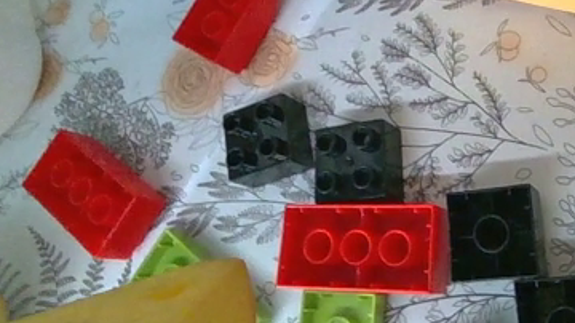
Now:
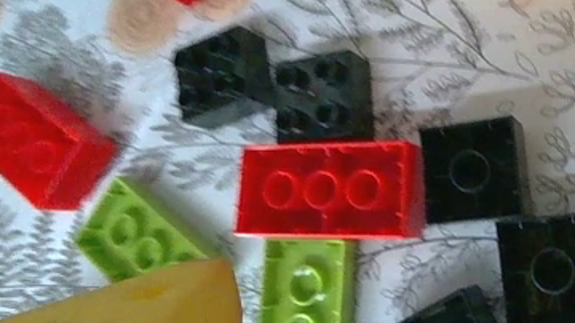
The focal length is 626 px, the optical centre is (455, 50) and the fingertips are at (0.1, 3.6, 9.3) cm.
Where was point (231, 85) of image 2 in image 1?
[276, 149]
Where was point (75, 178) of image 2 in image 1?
[129, 229]
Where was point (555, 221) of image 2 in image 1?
[567, 281]
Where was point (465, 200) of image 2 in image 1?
[487, 260]
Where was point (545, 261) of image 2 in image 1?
[558, 318]
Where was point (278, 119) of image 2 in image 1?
[318, 180]
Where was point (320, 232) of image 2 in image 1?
[354, 286]
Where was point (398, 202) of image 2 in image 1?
[426, 260]
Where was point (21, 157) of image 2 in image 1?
[80, 209]
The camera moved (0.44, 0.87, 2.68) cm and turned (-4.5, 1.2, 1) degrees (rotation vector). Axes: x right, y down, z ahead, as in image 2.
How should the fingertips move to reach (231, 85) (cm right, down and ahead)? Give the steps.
Match in image 1: (276, 149)
Lens distortion: small
Corrected for the turn = (276, 149) rotated by (4.5, -1.2, -1) degrees = (265, 103)
Parallax in x = 265 - 231 = 34 px
Pixels from centre = 265 - 455 = -190 px
Depth = (focal length * move right - pixels from centre * move ahead) / parallax = (626 * 0.44 - (-190) * 2.68) / 34 = (275.44 - (-509.2)) / 34 = 784.64 / 34 = 23.1 cm
Right of the camera = (x - centre x) * depth / focal length = (231 - 455) * 23.1 / 626 = -8.3 cm
Down from the camera = (y - centre y) * depth / focal length = (85 - 50) * 23.1 / 626 = 1.3 cm
From the fingertips = (right, down, depth) - fingertips = (-8.3, 1.3, 23.1) - (0.1, 3.6, 9.3) = (-8.4, -2.3, 13.8) cm
Between the fingers? no
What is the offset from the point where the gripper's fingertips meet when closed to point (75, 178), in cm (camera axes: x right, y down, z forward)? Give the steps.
Match in image 1: (129, 229)
Lens distortion: small
Corrected for the turn = (129, 229) rotated by (4.5, -1.2, -1) degrees = (121, 184)
Parallax in x = 121 - 75 = 46 px
Pixels from centre = 121 - 455 = -334 px
Depth = (focal length * move right - pixels from centre * move ahead) / parallax = (626 * 0.44 - (-334) * 2.68) / 46 = (275.44 - (-895.12)) / 46 = 1170.56 / 46 = 25.4 cm
Right of the camera: about -15.6 cm
Down from the camera: about 5.2 cm
From the fingertips = (right, down, depth) - fingertips = (-15.6, 5.2, 25.4) - (0.1, 3.6, 9.3) = (-15.7, 1.6, 16.1) cm
Between the fingers? no
